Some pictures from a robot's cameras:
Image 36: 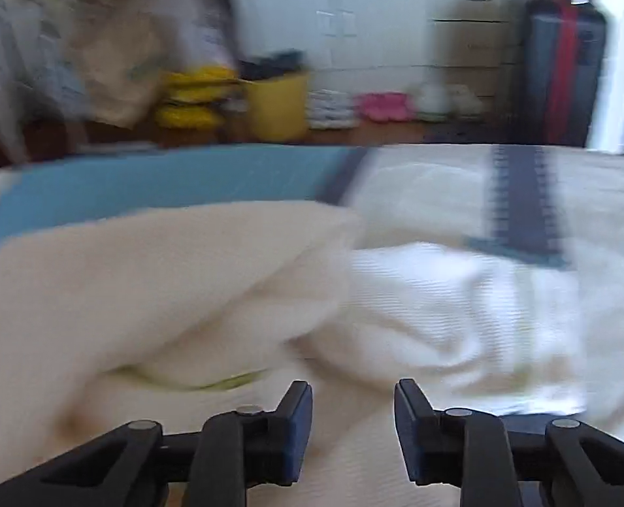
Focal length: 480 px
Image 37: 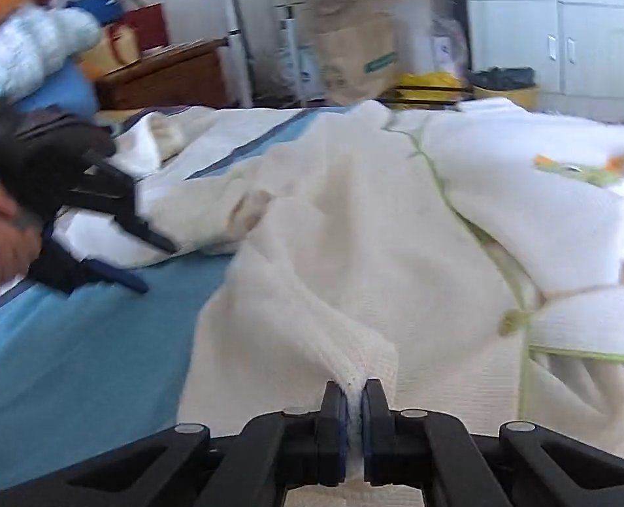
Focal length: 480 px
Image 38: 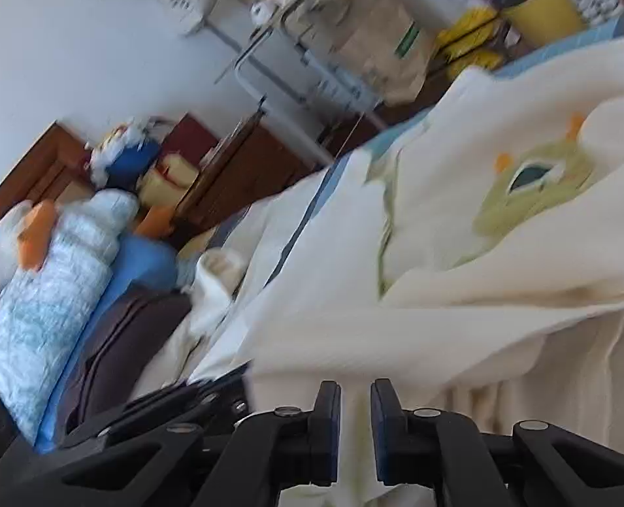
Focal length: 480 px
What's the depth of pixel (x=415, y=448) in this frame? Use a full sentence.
The depth of pixel (x=415, y=448) is 87 millimetres.
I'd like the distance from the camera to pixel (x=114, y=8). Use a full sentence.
Measured from the camera, pixel (x=114, y=8) is 1731 millimetres away.
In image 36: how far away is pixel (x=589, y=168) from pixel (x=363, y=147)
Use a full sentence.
The 3D distance between pixel (x=363, y=147) and pixel (x=589, y=168) comes to 233 millimetres.
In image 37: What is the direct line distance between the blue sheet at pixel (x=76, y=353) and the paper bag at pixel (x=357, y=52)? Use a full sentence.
The real-world distance between the blue sheet at pixel (x=76, y=353) and the paper bag at pixel (x=357, y=52) is approximately 1525 millimetres.
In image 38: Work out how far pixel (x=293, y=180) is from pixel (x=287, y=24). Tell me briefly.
Straight-line distance, pixel (x=293, y=180) to pixel (x=287, y=24): 792 millimetres.
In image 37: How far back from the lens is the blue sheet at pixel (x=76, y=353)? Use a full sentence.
From where the picture was taken, the blue sheet at pixel (x=76, y=353) is about 360 millimetres away.
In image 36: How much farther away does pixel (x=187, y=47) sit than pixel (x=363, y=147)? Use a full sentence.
From the camera, pixel (x=187, y=47) is more distant than pixel (x=363, y=147) by 1285 millimetres.
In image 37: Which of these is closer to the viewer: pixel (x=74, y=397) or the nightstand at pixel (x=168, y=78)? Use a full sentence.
Comparing how far pixel (x=74, y=397) and the nightstand at pixel (x=168, y=78) are from the camera, the nearer is pixel (x=74, y=397).
